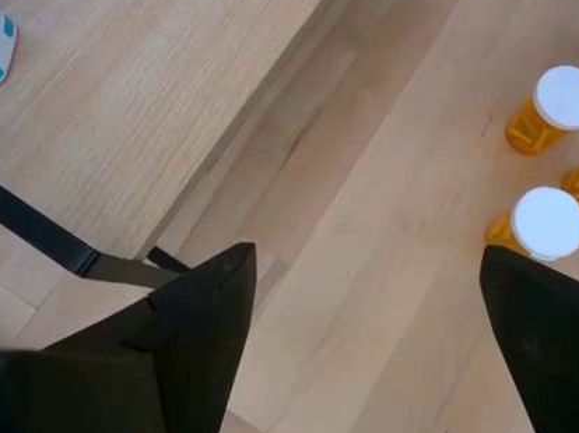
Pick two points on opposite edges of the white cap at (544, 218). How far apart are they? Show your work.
Actual size ≈ 4.3 cm
Opposite edges: (522, 197), (576, 250)
Apparent size = √((576 − 522)² + (250 − 197)²) = 76 px
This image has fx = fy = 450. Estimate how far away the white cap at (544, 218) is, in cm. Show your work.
Depth = focal length × actual size / apparent size = 450 × 4.3 / 76 = 25.5 cm
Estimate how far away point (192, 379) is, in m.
0.073
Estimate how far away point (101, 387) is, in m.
0.050
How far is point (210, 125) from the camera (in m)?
0.200
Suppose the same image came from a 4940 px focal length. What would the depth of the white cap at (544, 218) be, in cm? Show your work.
Depth = focal length × actual size / apparent size = 4940 × 4.3 / 76 = 279.5 cm
